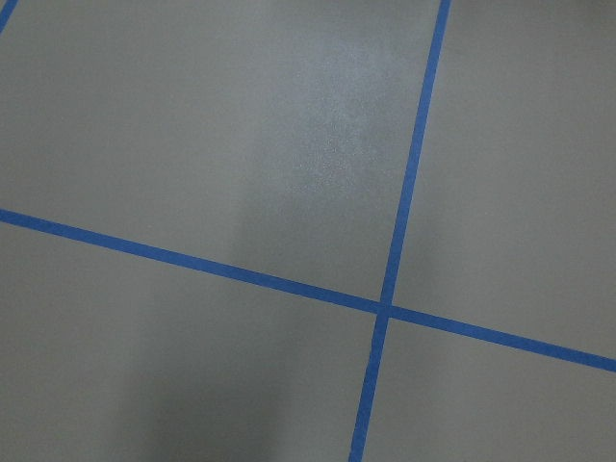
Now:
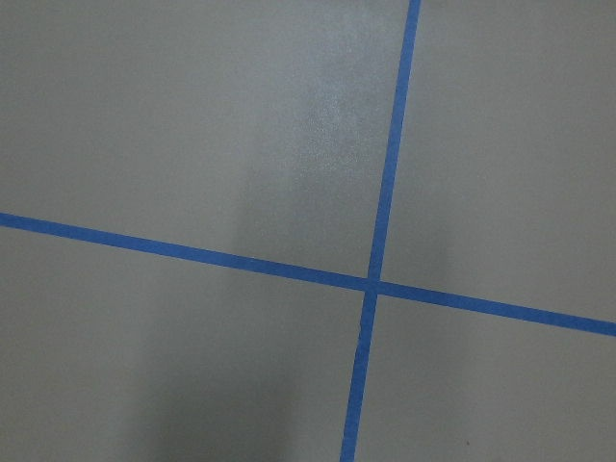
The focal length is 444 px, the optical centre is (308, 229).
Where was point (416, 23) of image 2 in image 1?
[435, 67]
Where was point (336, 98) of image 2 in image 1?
[358, 132]
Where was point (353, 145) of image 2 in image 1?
[372, 177]
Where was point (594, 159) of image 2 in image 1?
[593, 203]
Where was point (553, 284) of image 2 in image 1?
[551, 318]
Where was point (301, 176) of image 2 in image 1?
[323, 202]
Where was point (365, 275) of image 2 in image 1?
[377, 299]
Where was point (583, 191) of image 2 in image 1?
[582, 232]
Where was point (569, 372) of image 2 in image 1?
[562, 401]
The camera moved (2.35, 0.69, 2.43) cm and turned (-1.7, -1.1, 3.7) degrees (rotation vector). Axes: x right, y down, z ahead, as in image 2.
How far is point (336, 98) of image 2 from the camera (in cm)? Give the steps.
Match in image 1: (358, 132)
Lens distortion: small
Without the rotation = (358, 132) rotated by (1.7, 1.1, -3.7) degrees = (360, 115)
Shift in x = 360 - 336 = 24 px
Pixels from centre = 360 - 308 = 52 px
Depth = (focal length * move right - pixels from centre * move ahead) / shift = (444 * 2.35 - 52 * 2.43) / 24 = (1043.4 - 126.36) / 24 = 917.04 / 24 = 38.2 cm
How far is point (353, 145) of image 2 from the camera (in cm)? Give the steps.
Match in image 1: (372, 177)
Lens distortion: small
Without the rotation = (372, 177) rotated by (1.7, 1.1, -3.7) degrees = (377, 159)
Shift in x = 377 - 353 = 24 px
Pixels from centre = 377 - 308 = 69 px
Depth = (focal length * move right - pixels from centre * move ahead) / shift = (444 * 2.35 - 69 * 2.43) / 24 = (1043.4 - 167.67) / 24 = 875.73 / 24 = 36.5 cm
